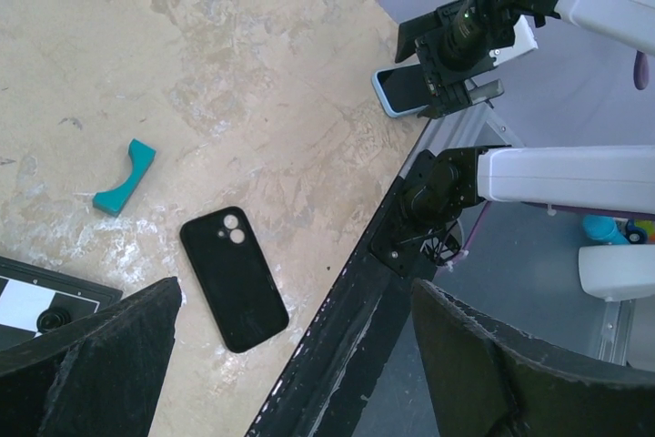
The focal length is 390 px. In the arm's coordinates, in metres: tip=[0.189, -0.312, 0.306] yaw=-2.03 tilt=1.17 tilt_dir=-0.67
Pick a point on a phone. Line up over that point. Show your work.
Phone: at (217, 237)
Where the gripper would land: (180, 316)
Offset right in the image ~ 0.031 m
Offset up in the image ~ 0.086 m
Image right, in the arm's axes = (cos(yaw), sin(yaw)) = (cos(-2.03), sin(-2.03)) = (-0.443, -0.896)
Image up, in the arm's axes = (-sin(yaw), cos(yaw)) = (0.896, -0.443)
Move = offset right * image right + offset up * image up = 0.031 * (-0.443, -0.896) + 0.086 * (0.896, -0.443) = (0.063, -0.066) m
Goal = tip + move = (0.189, -0.312) + (0.063, -0.066) = (0.252, -0.378) m
Distance to move = sqrt(0.063**2 + (-0.066)**2) = 0.091 m
Lined up already (within 0.02 m)? 0.091 >= 0.02, so no
